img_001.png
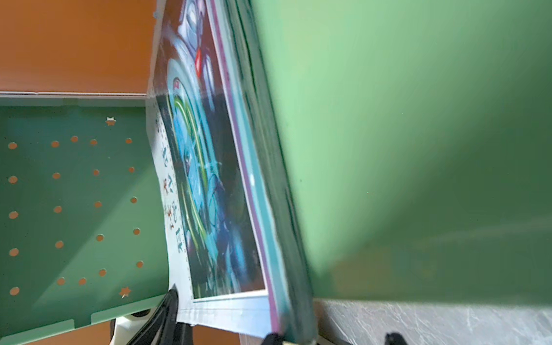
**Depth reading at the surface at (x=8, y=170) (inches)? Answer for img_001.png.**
The surface at (x=8, y=170) sits about 13.4 inches away.

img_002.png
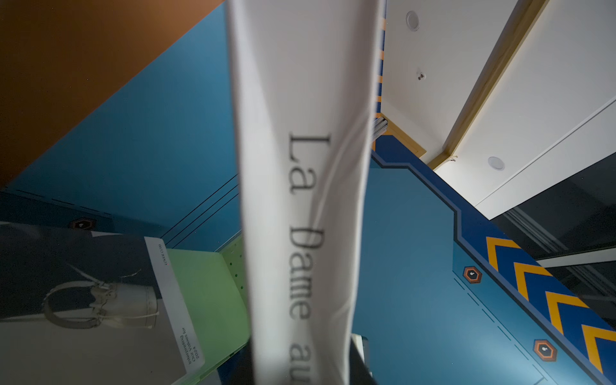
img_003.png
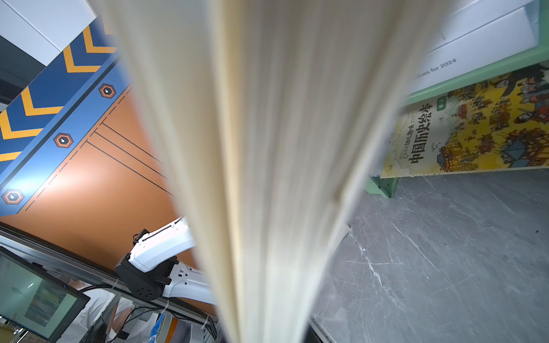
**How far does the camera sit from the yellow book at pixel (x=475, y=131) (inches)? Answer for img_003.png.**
I'd say 12.2 inches.

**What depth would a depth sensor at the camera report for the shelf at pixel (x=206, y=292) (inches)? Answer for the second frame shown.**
It's roughly 15.8 inches from the lens.

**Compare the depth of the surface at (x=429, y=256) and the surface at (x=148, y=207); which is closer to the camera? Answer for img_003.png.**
It looks like the surface at (x=429, y=256) is nearer.

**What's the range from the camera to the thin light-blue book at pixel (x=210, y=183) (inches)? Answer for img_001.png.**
6.6 inches, roughly.

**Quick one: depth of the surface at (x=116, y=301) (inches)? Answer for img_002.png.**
About 8.5 inches.

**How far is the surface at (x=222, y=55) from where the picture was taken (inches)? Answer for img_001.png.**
The depth is 4.7 inches.

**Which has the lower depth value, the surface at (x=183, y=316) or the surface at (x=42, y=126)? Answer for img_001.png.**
Closer: the surface at (x=183, y=316)

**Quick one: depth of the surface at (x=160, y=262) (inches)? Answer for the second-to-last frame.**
It's 11.7 inches away.

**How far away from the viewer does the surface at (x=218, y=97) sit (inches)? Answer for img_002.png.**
Approximately 17.3 inches.

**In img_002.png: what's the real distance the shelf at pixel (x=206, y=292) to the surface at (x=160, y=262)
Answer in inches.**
Roughly 5.4 inches.

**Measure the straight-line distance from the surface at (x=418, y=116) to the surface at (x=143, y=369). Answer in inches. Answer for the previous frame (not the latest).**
I get 100.2 inches.

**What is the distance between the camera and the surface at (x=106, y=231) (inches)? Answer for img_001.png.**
Estimated at 13.7 inches.

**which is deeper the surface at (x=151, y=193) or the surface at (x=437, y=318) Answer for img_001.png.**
The surface at (x=151, y=193) is more distant.

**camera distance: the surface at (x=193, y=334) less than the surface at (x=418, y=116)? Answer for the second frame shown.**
Yes.

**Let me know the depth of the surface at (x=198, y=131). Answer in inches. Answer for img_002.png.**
18.4 inches.

